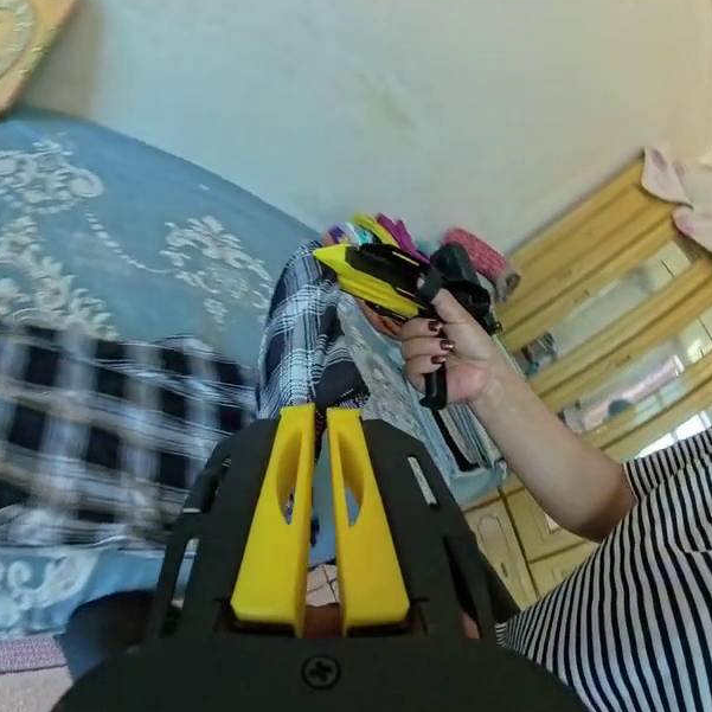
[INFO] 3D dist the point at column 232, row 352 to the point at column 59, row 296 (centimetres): 39.1
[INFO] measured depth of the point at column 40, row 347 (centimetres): 33.4
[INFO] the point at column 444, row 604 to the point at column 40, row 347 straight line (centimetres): 54.2
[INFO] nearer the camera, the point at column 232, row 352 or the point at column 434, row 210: point at column 232, row 352
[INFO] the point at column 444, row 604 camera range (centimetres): 5.5
